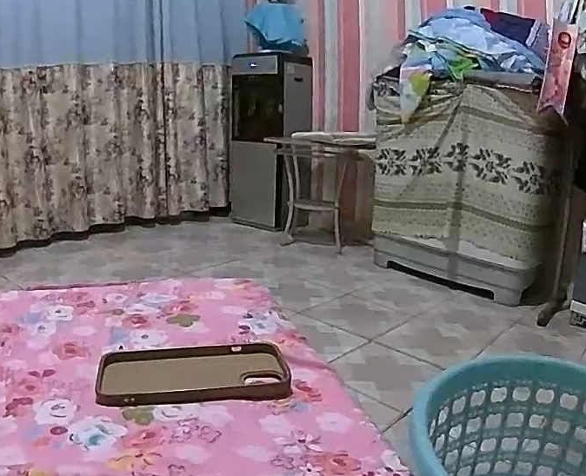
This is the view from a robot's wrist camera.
**Find the distance between the point at (545, 128) and the camera. I need it in m. Just the number.**
1.91

**what depth is the point at (6, 249) at
I need it in m. Just the number.**
2.49

**Estimate the true distance between the point at (6, 249) and the point at (276, 286). I need it in m. Just the number.**
1.46

**whether the point at (225, 76) is farther from the viewer than the point at (276, 286)
Write 1 for yes and 0 for no.**
1

**Between the point at (545, 128) and the point at (225, 76), how far is it? I need it in m. Just the number.**
1.95

**the depth at the point at (512, 320)? I need it in m. Just the number.**
1.91

**Measure how much further back the point at (154, 195) is relative to the point at (276, 452). I need it in m. Just the number.**
2.70

